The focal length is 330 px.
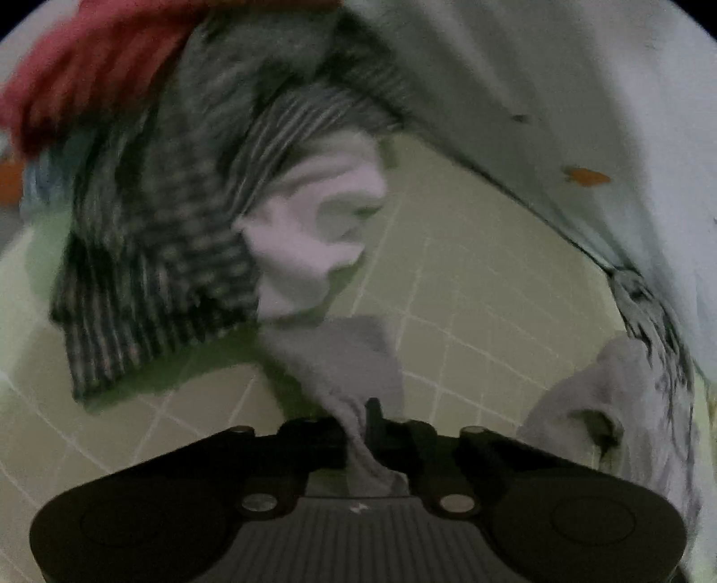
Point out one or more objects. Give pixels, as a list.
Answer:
- red garment [76, 76]

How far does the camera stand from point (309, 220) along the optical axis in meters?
0.197

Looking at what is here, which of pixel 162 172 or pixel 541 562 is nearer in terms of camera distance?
pixel 541 562

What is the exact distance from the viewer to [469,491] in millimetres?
61

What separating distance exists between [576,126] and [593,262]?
244 mm

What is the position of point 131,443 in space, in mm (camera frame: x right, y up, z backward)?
(-120, -66, -136)

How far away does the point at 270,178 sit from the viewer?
0.607 ft

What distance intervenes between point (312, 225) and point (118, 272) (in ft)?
0.383

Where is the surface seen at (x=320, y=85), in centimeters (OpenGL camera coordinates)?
(-3.4, 20.0, -23.3)

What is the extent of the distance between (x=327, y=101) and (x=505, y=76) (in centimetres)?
25.0

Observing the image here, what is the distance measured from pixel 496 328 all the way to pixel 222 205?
239 millimetres

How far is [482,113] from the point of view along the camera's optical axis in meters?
0.356

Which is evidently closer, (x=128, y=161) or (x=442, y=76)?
(x=128, y=161)

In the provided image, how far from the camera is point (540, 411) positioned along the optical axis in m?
0.237

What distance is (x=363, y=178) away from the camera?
0.207 m

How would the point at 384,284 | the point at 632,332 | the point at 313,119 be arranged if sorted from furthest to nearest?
the point at 632,332
the point at 384,284
the point at 313,119

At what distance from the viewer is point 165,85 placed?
10.2 cm

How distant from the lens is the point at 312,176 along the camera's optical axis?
0.661ft
